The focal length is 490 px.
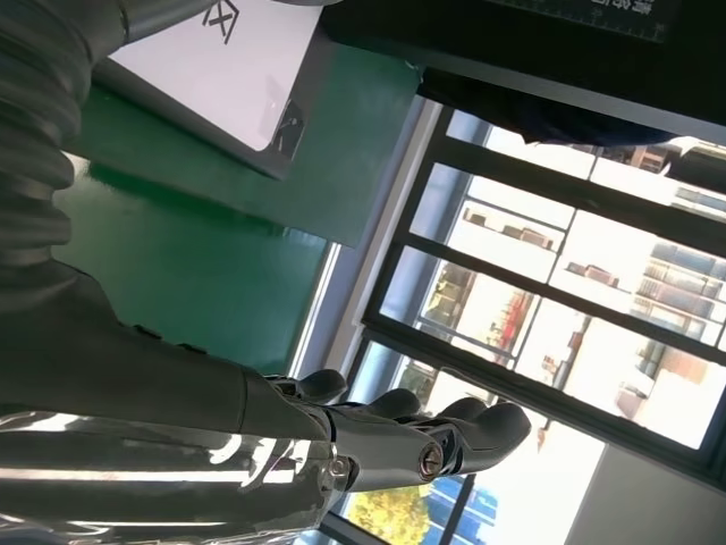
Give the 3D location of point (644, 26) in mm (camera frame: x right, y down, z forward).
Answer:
(201, -175, 332)

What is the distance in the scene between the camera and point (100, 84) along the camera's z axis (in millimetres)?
305

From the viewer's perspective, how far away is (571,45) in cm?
35.2

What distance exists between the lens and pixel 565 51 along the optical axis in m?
0.354

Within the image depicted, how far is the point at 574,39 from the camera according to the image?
351mm

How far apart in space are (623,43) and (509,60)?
80 mm

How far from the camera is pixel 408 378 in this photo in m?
2.242

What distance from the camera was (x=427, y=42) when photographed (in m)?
0.395

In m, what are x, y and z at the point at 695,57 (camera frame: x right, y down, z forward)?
(0.230, -0.149, 0.319)

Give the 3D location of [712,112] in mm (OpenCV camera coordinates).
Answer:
(238, -109, 314)

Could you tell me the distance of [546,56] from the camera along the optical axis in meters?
0.359

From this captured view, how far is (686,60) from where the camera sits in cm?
32.1

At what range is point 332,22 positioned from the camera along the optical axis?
43.0cm
